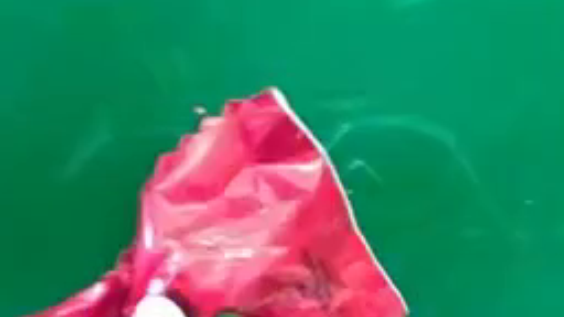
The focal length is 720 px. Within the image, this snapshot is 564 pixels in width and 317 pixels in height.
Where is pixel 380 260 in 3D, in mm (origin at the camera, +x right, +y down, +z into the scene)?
(12, 13, 95)

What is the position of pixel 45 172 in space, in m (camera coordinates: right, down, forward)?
(-0.029, 0.002, 0.085)

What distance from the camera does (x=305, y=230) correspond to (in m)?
0.094

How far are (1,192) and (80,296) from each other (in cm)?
1.7

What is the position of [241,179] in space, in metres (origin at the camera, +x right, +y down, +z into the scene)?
(-0.005, 0.003, 0.093)

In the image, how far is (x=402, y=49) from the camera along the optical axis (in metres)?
0.090

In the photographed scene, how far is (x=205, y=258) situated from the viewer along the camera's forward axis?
0.093 metres

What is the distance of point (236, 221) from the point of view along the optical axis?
0.094 metres

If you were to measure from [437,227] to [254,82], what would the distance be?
0.029 m

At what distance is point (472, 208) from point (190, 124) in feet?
0.119

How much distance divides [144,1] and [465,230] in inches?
1.90

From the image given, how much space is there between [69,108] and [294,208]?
0.031 meters

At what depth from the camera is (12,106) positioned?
0.273ft

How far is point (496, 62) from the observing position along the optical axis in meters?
0.092

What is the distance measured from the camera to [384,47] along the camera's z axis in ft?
0.294

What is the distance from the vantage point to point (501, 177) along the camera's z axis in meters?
0.094

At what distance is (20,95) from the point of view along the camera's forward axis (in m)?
0.083

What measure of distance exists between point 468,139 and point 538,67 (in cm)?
1.1
